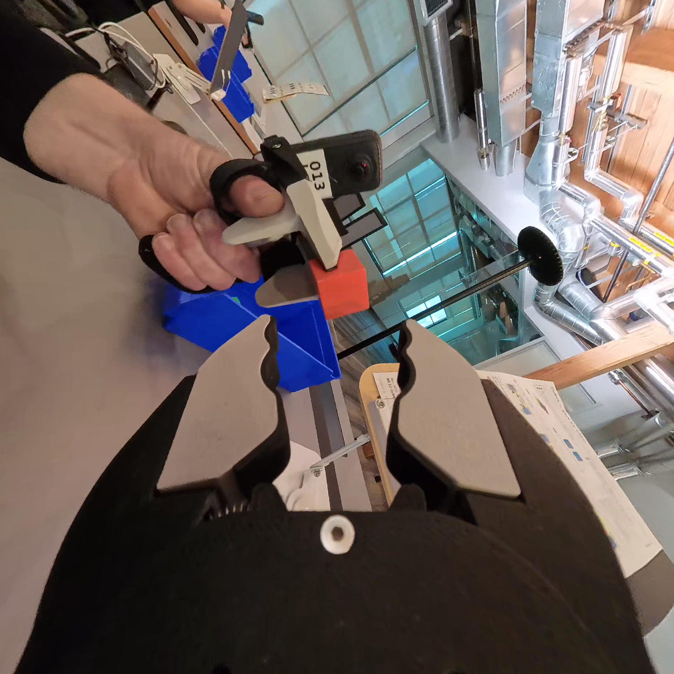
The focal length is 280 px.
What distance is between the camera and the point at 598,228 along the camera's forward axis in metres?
2.593

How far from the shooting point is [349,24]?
148.57 inches

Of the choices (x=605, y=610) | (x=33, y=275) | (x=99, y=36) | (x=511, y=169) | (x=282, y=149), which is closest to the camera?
(x=605, y=610)

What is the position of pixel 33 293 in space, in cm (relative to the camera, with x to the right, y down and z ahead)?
(-25.6, -3.7, 23.9)

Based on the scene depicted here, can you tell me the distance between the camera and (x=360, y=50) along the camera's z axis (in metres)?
3.997

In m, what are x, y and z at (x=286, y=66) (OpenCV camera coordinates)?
(-0.705, -3.806, 3.984)

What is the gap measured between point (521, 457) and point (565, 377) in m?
2.938

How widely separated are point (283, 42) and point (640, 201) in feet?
14.864

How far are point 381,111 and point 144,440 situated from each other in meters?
5.901

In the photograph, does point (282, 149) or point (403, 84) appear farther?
point (403, 84)

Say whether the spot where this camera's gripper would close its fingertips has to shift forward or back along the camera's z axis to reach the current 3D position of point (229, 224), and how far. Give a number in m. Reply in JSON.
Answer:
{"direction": "forward", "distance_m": 0.031}

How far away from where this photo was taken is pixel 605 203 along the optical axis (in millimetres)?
2831

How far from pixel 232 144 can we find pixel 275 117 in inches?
144.68

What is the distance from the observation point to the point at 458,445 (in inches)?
2.76

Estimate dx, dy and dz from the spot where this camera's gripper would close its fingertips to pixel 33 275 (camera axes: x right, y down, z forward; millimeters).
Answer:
(-262, -45, 99)

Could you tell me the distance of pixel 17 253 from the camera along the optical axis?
0.790 feet

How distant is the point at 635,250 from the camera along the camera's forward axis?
7.528 ft

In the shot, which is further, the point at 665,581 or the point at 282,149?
the point at 665,581

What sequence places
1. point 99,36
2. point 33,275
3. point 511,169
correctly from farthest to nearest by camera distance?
point 511,169, point 99,36, point 33,275

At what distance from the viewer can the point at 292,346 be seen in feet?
1.317

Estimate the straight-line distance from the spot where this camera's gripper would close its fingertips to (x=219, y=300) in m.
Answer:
0.212

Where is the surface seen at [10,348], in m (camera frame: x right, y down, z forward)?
(-0.241, 0.008, 0.209)

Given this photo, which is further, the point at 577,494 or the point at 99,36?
the point at 99,36

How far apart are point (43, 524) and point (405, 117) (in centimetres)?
604.6

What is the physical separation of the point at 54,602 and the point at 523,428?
0.330 feet

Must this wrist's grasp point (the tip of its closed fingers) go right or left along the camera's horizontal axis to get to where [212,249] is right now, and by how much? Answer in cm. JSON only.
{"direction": "left", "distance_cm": 8.5}

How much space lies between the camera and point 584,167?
9.538 feet
